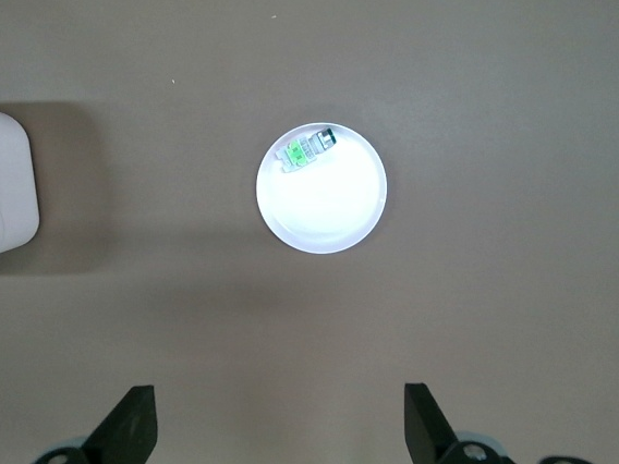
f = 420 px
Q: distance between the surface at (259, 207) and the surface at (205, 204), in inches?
3 inches
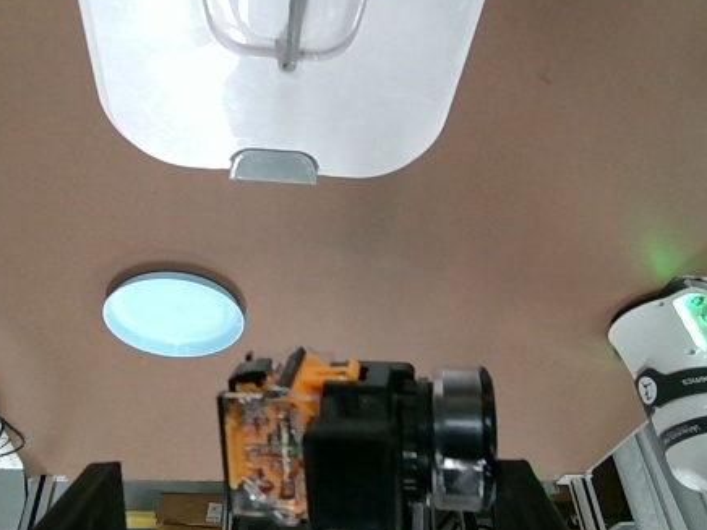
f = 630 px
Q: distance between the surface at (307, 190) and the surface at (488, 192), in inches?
8 inches
